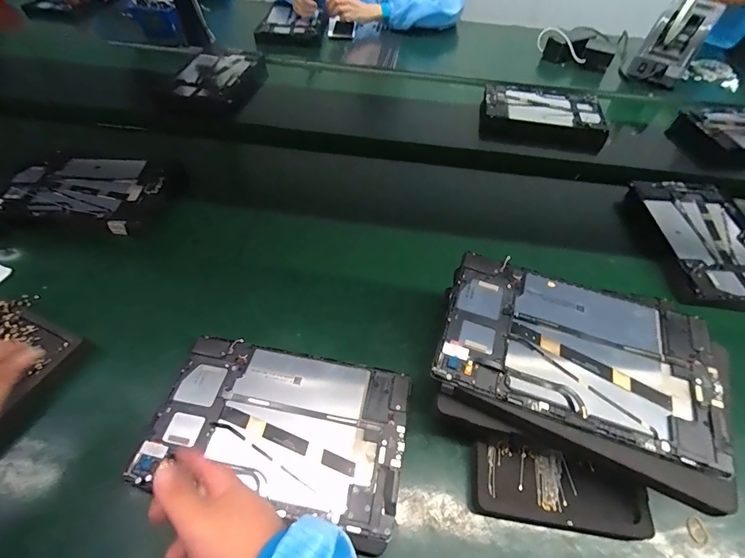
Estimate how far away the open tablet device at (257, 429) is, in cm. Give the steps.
Edges: (153, 418), (398, 489)
Real size ≈ 25.2 cm
Size in the image = sqrt((398 - 153)^2 + (489 - 418)^2) = 255 px
Focal length ≈ 370 px
Distance = focal length * real size / size in the image = 370 * 25.2 / 255 = 36.6 cm
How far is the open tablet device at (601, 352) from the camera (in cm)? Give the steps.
Edges: (448, 312), (726, 402)
Real size ≈ 27.0 cm
Size in the image = sqrt((726 - 448)^2 + (402 - 312)^2) = 292 px
Distance = focal length * real size / size in the image = 370 * 27.0 / 292 = 34.2 cm
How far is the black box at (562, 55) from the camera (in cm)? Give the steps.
Edges: (545, 44), (613, 58)
Real size ≈ 17.0 cm
Size in the image = sqrt((613 - 545)^2 + (58 - 44)^2) = 69 px
Distance = focal length * real size / size in the image = 370 * 17.0 / 69 = 91.2 cm
